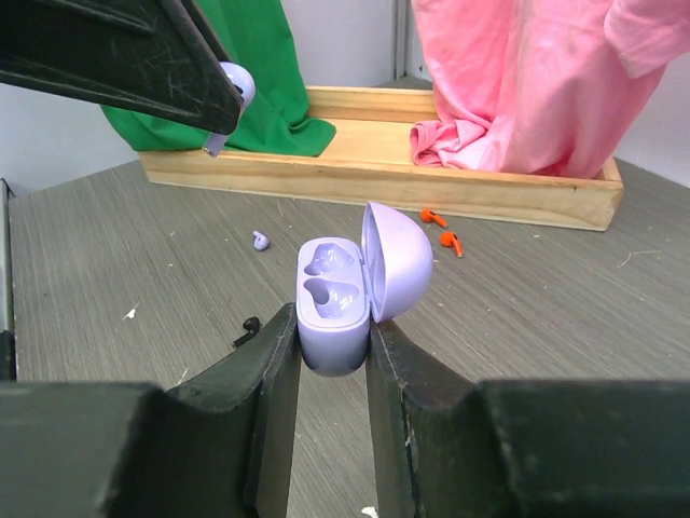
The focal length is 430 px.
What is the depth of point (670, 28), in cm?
28.5
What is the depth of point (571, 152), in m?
0.430
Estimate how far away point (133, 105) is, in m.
0.130
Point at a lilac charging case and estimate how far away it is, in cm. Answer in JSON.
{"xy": [334, 291], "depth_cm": 12.3}
